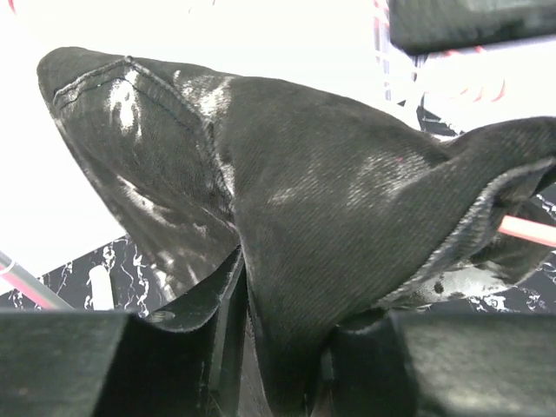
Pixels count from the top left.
In the left-right direction, the black trousers at (x=330, y=191) is displaced from the claw by 1.5cm right.
